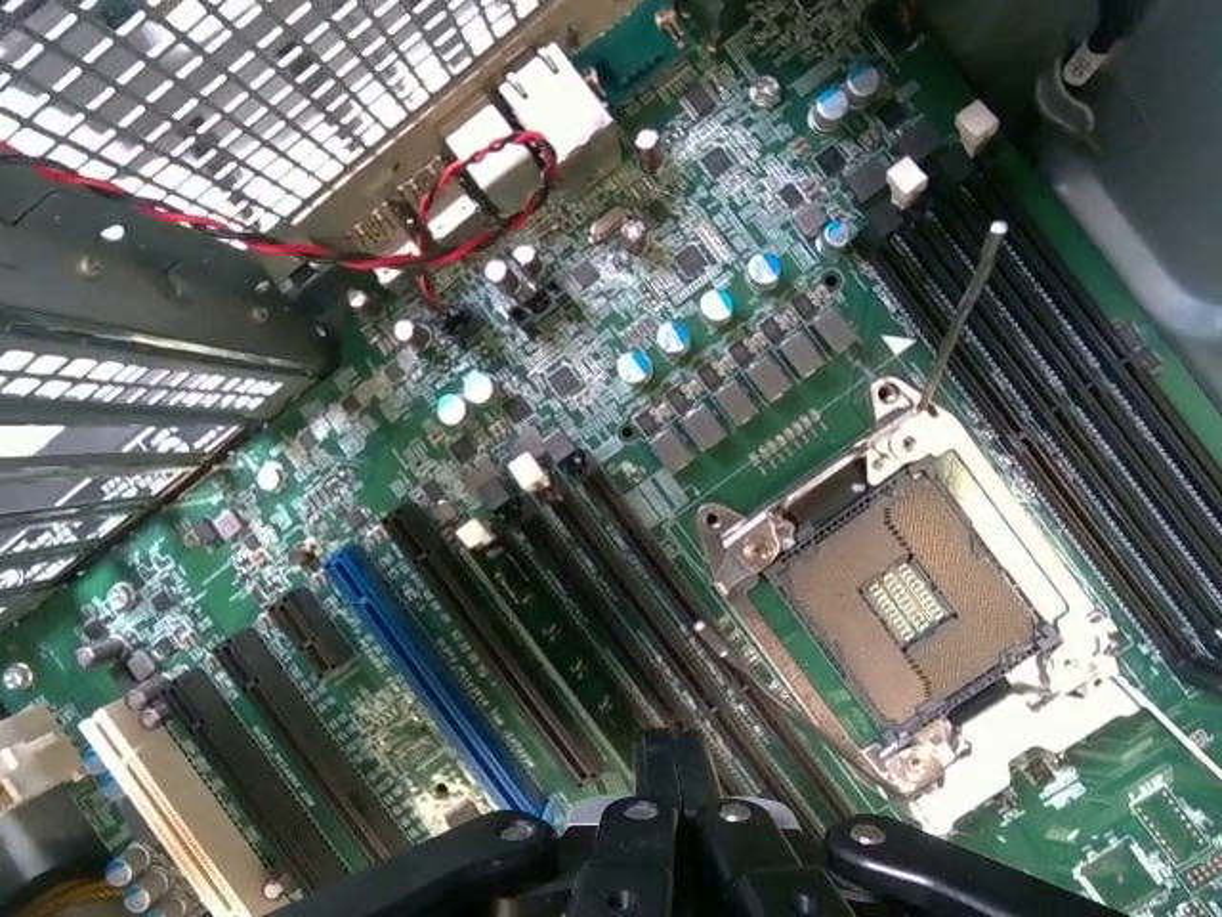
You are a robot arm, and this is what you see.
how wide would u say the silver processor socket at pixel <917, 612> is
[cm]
A gripper closing on the silver processor socket at pixel <917, 612> needs an opening of about 7.9 cm.

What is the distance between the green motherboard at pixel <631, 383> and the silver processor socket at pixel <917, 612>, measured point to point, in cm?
The distance from the green motherboard at pixel <631, 383> to the silver processor socket at pixel <917, 612> is 9.7 cm.

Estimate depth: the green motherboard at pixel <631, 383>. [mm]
In this image, the depth of the green motherboard at pixel <631, 383> is roughly 195 mm.

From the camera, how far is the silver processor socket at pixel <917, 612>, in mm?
From the lens, the silver processor socket at pixel <917, 612> is about 199 mm away.

